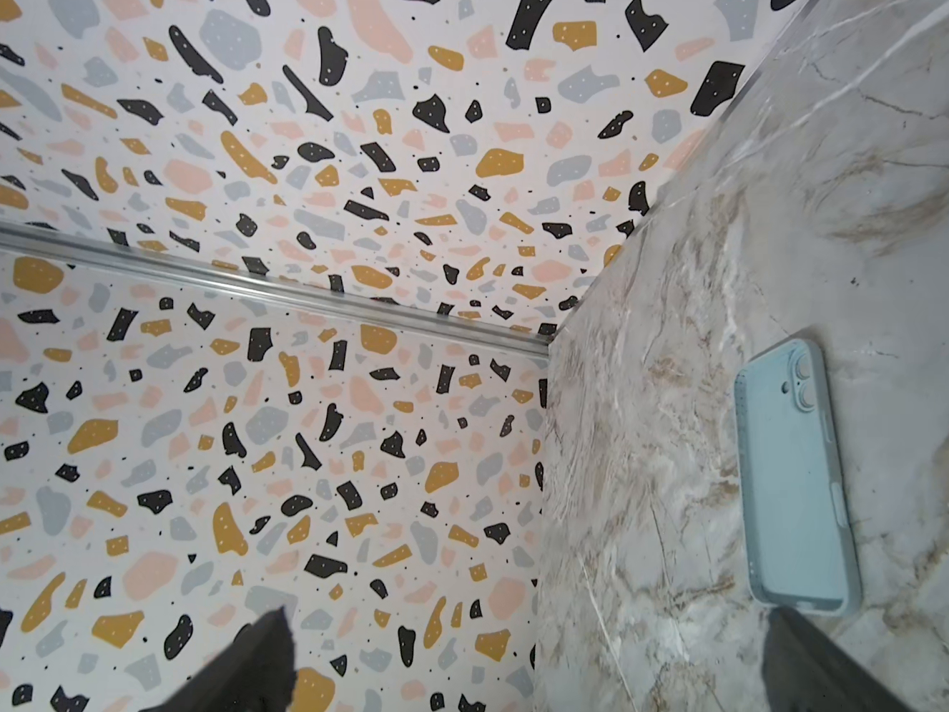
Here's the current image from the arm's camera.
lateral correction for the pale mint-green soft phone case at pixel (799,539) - right
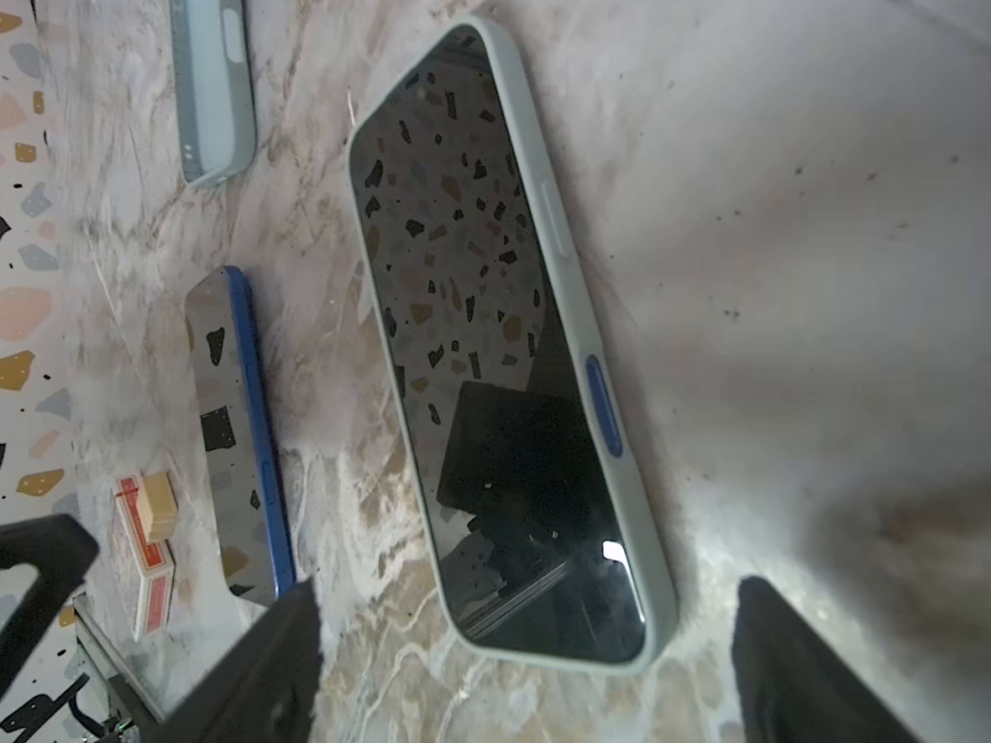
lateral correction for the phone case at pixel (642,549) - right
